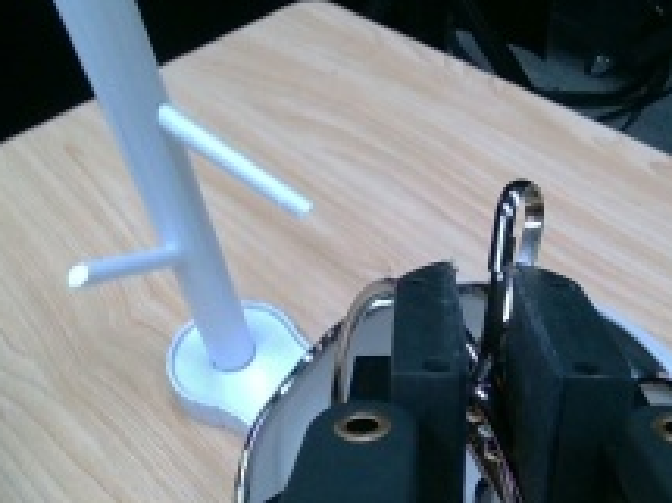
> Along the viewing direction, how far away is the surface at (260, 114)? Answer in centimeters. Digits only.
46.5
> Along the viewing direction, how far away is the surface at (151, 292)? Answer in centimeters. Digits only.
36.1
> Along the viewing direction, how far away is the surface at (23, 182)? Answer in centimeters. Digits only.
44.5
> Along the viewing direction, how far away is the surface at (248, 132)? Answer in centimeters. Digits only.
45.2
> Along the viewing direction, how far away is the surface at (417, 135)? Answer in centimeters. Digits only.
42.5
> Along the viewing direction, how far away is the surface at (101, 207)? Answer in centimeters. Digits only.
41.6
